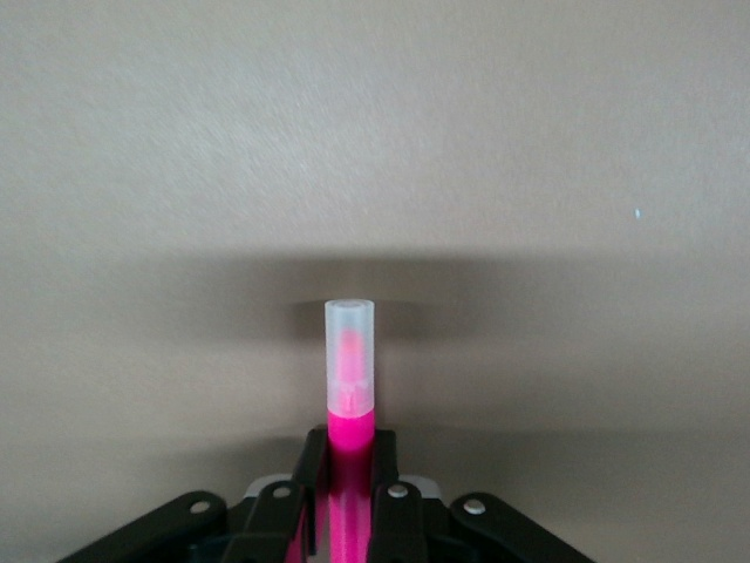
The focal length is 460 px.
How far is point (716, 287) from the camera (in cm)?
16.0
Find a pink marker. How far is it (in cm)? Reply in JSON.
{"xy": [349, 317], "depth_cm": 13.8}
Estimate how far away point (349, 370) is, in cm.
13.9
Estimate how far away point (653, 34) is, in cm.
14.5
